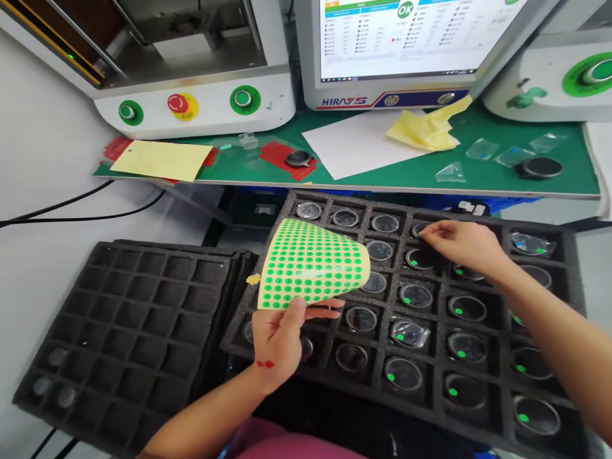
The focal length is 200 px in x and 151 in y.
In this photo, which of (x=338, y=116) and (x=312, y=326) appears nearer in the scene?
(x=312, y=326)

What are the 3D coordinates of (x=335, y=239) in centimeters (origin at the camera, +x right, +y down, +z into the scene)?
(3.5, 1.6, 25.5)

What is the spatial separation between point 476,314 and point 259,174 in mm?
478

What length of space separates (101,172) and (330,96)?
1.714 feet

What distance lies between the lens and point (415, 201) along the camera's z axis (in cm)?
79.3

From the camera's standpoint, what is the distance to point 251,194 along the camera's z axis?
93.1 centimetres

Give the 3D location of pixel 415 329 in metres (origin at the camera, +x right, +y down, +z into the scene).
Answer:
(0.151, 0.186, 0.303)

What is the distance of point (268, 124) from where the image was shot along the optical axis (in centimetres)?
38.4

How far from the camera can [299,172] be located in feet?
1.183

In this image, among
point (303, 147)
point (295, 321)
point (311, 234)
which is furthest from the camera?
point (303, 147)

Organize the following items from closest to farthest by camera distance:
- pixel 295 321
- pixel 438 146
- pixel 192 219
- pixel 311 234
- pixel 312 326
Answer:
pixel 295 321 → pixel 311 234 → pixel 312 326 → pixel 438 146 → pixel 192 219

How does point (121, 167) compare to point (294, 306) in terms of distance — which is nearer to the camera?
point (294, 306)

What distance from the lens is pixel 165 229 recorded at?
689mm

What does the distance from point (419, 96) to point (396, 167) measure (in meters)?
0.220

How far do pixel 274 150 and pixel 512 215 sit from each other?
3.212 feet

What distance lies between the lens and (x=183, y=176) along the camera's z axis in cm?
36.6

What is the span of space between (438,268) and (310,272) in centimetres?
23.5

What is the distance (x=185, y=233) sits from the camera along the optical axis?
0.782 m

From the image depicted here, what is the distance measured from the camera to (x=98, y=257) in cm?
44.2

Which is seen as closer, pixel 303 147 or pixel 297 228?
pixel 297 228

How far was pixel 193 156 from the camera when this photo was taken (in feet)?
1.248

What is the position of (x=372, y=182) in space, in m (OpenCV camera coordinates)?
(0.105, -0.101, 0.340)

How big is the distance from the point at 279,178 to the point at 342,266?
0.242 meters
